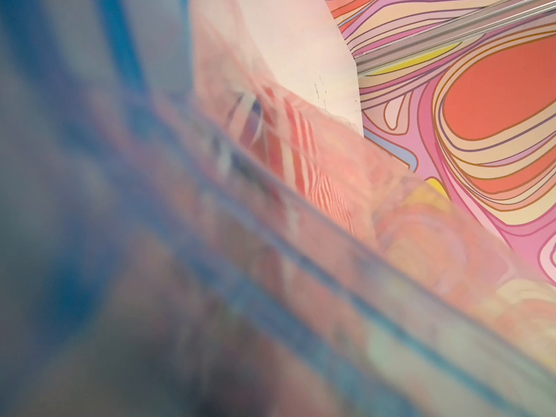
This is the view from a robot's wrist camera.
depth of the surface at (244, 332)
Use centimeters. Tell me briefly.

Somewhere near 8.1 centimeters.

What's the camera's distance to the surface at (418, 172) (centimeters)? Tell me briefly.

Around 53.7 centimeters.

please estimate depth for the surface at (242, 341)
Use centimeters. Tell me briefly.

It's 7.9 centimeters away.

Camera-to-surface at (397, 156) range (centimeters)? Tell me briefly.

I'd estimate 56.0 centimeters.

Let me know whether the surface at (503, 174) is farther from the camera than 20 centimeters.

Yep.

Quick check: how far is the surface at (503, 174) from the surface at (418, 172) (centimeters)? Tell me briefly.

I'd say 16.0 centimeters.

How far from the surface at (397, 156) is the surface at (244, 332) (centimeters)? Tell me briefly.

About 59.3 centimeters, straight-line.

depth from camera for the surface at (548, 79)
Use centimeters. Tell me briefly.

Close to 40.8 centimeters.

